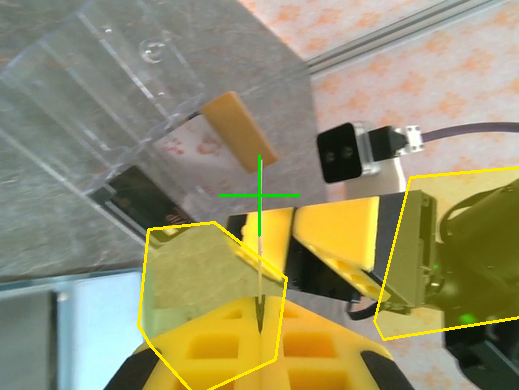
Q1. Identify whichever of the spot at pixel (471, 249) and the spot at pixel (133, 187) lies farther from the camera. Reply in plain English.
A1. Looks like the spot at pixel (133, 187).

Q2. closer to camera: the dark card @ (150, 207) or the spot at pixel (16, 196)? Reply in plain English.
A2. Looks like the spot at pixel (16, 196).

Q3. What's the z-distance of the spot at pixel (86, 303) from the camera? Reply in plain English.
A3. Close to 254 mm.

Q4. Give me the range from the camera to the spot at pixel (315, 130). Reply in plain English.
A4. Roughly 761 mm from the viewpoint.

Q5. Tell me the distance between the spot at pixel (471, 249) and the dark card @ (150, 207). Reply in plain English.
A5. approx 259 mm

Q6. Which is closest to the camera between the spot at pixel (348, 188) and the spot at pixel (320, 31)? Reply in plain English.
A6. That would be the spot at pixel (348, 188).

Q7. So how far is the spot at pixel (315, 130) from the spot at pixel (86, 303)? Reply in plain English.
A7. Roughly 626 mm in a straight line.

